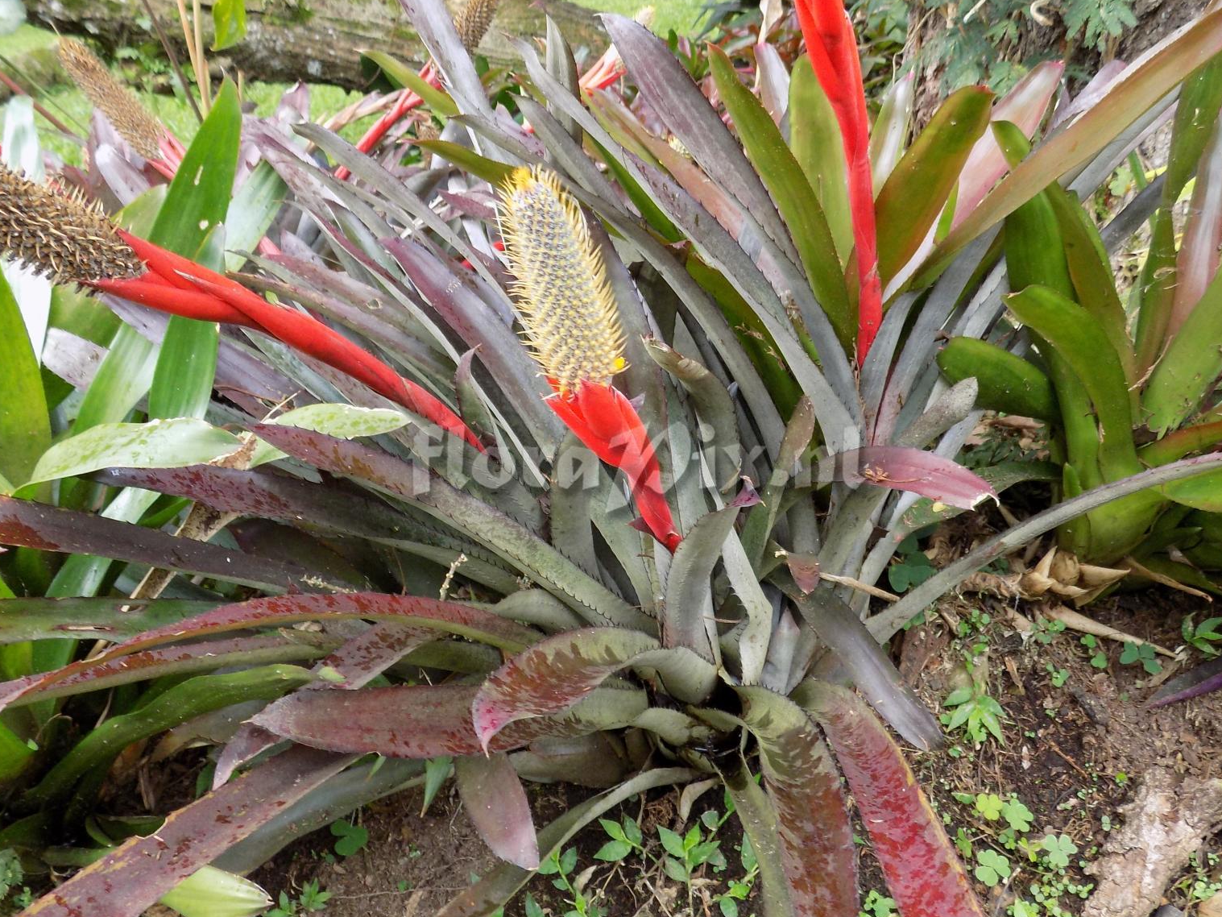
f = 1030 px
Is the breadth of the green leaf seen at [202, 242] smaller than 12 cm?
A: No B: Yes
B
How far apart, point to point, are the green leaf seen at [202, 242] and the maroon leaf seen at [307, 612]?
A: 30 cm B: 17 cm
A
